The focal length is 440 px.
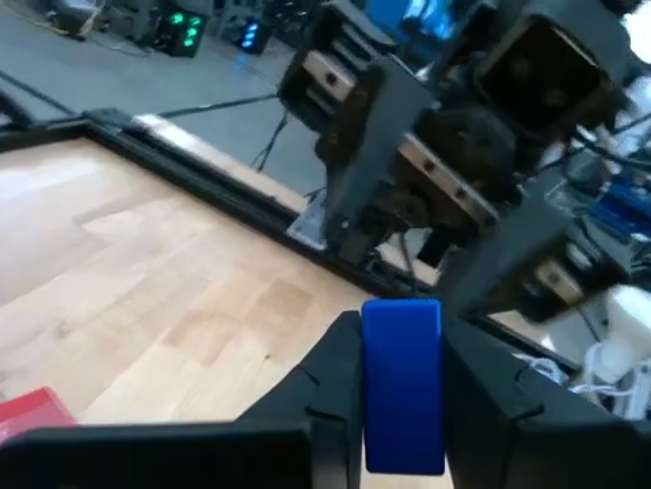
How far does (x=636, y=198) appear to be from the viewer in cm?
417.4

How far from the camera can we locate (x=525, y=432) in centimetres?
5.8

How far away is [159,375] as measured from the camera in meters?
0.319

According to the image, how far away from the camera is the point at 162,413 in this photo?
29.5 centimetres

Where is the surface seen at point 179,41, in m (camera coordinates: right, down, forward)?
(-1.495, -2.091, 4.624)

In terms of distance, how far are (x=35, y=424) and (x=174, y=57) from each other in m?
4.993

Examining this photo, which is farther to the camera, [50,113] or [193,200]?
[50,113]

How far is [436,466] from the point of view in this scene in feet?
0.272

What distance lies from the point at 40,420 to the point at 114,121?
45.1 centimetres

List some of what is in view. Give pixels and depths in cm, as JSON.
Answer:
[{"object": "flat blue digital timer", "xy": [402, 374], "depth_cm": 8.6}]

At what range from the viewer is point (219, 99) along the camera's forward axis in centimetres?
408.1

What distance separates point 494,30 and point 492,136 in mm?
83

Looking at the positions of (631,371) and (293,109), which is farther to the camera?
(631,371)

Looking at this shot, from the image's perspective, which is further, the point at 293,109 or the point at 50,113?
the point at 50,113

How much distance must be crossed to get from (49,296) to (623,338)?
0.529 meters

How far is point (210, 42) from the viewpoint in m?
5.670

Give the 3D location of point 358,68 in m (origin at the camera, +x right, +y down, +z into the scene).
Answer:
(0.015, -0.080, 0.199)

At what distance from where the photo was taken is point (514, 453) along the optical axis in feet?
0.201
